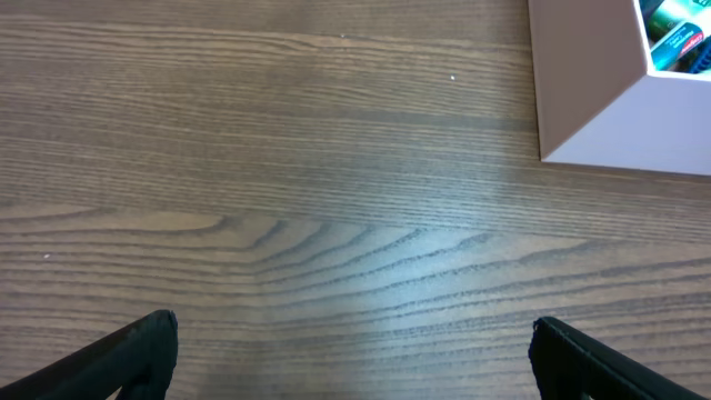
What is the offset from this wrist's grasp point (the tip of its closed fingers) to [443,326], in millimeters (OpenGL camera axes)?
(56, -45, -132)

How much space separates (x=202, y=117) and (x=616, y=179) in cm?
30.9

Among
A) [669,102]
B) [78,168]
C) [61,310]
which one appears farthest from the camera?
[78,168]

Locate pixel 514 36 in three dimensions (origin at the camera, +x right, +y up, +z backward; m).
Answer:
(0.133, 0.138, -0.300)

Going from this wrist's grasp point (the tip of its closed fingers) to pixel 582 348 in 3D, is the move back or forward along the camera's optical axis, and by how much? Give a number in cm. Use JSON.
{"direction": "back", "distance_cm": 2.1}

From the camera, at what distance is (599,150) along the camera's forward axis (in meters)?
0.24

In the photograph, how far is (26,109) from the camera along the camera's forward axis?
274 mm

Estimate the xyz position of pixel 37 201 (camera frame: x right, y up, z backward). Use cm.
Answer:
(-22.5, 0.0, -25.1)

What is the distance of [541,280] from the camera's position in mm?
236

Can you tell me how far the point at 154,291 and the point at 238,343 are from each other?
0.07 metres

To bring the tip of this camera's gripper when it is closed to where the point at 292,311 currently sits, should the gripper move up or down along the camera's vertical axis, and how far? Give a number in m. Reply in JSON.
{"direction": "down", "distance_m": 0.036}

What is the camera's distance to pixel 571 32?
244 mm

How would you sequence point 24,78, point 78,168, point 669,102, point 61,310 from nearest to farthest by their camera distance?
point 669,102
point 61,310
point 78,168
point 24,78

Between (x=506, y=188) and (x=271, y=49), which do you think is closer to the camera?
(x=506, y=188)

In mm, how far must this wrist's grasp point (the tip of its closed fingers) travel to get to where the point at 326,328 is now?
140

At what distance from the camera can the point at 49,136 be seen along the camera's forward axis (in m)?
0.27

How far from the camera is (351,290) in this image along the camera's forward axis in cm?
23.3

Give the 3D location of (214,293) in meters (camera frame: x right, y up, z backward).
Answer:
(-0.092, -0.060, -0.232)

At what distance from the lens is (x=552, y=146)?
249mm

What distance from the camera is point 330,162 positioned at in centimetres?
26.2

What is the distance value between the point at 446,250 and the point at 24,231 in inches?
11.30

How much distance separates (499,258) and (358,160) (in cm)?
11.8

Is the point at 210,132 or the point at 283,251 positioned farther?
the point at 210,132

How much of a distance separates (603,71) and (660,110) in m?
0.04

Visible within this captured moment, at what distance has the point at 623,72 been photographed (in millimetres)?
187

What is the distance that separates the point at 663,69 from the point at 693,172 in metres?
0.08

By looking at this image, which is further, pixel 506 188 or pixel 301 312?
pixel 506 188
